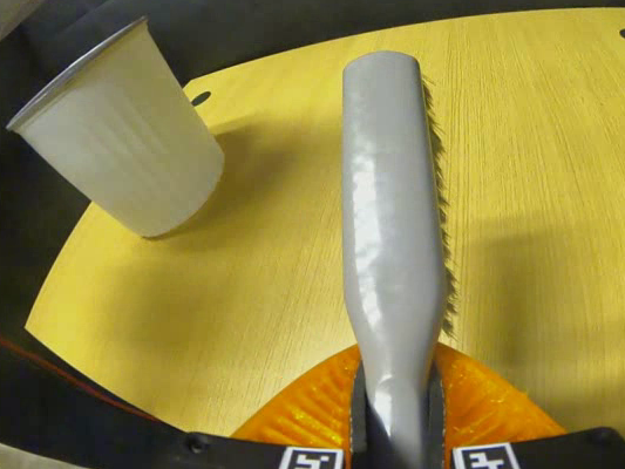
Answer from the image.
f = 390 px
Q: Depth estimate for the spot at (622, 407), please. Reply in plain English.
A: Maybe 14.8cm.
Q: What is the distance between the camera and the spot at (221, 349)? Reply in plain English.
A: 29.5cm.
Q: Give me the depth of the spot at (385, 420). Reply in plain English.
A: Somewhere near 9.8cm.
